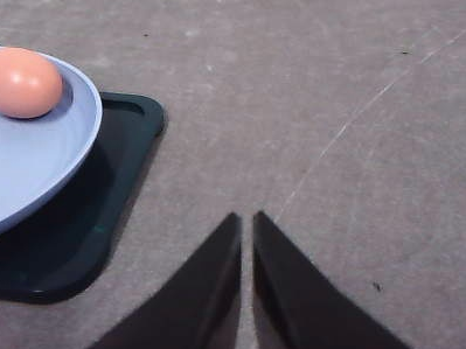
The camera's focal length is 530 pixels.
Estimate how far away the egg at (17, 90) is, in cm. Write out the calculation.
Actual size ~ 4.5 cm
Endpoints: (14, 118), (23, 48)
Apparent size = sqrt((23 - 14)**2 + (118 - 48)**2) = 71 px
Depth = focal length * actual size / apparent size = 530 * 4.5 / 71 = 33.6 cm
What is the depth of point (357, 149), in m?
0.341
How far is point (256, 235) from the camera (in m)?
0.110
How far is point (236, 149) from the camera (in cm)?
33.6
